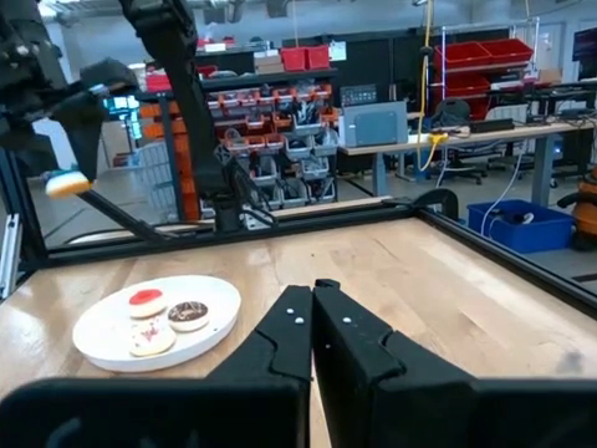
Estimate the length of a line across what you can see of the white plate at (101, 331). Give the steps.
Real size ≈ 18.1 cm
Edge pixels: (75, 344), (239, 303)
Size in pixels = √((239 − 75)² + (344 − 303)²) = 169 px
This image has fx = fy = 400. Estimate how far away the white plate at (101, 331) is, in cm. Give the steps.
Distance from the camera = focal length × real size ÷ size in pixels = 400 × 18.1 ÷ 169 = 42.8 cm
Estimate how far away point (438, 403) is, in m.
0.041
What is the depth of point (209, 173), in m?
0.700
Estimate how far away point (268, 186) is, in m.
2.155
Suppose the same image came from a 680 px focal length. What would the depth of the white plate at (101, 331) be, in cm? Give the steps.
Distance from the camera = focal length × real size ÷ size in pixels = 680 × 18.1 ÷ 169 = 72.8 cm
